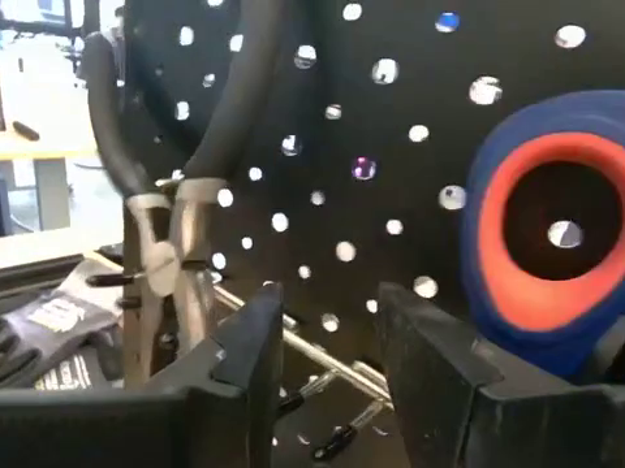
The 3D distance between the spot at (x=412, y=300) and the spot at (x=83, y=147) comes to 1536 millimeters.
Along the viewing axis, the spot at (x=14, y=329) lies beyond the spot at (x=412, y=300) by 249 millimeters.
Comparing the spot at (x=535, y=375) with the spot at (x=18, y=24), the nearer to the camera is the spot at (x=535, y=375).
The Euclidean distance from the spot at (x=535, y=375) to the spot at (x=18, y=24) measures 3855 millimeters.
